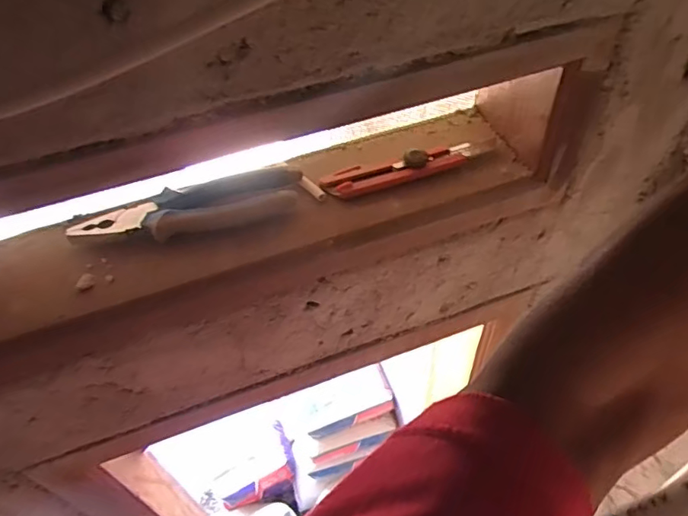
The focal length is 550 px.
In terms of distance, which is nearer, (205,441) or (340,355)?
(340,355)

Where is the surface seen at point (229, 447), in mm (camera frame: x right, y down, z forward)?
(-220, 364, 1049)

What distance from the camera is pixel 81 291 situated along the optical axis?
0.459 m

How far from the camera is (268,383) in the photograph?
0.597 metres

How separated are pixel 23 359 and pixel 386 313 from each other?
335mm

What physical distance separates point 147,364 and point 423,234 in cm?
28.1

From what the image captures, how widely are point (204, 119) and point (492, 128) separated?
314 mm

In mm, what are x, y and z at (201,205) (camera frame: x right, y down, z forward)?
(-123, -45, 470)

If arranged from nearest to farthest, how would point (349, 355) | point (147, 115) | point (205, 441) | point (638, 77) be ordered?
point (147, 115), point (638, 77), point (349, 355), point (205, 441)

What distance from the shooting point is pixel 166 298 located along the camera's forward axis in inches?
17.66

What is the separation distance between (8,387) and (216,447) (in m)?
0.623

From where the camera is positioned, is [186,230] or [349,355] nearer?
[186,230]

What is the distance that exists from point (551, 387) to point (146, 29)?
25.3 centimetres

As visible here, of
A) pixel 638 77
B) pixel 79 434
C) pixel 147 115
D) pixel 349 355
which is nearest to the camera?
pixel 147 115

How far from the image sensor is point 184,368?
0.528m

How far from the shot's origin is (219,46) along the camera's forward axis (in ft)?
0.982

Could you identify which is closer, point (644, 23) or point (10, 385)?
point (644, 23)

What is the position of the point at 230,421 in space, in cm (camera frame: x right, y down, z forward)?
(-21.3, 30.6, 102.7)

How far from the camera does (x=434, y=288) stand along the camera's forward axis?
0.581m

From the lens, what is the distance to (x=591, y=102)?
1.467 feet

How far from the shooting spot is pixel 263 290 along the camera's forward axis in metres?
0.482

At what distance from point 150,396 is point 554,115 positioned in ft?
1.493

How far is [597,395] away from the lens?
18.5cm
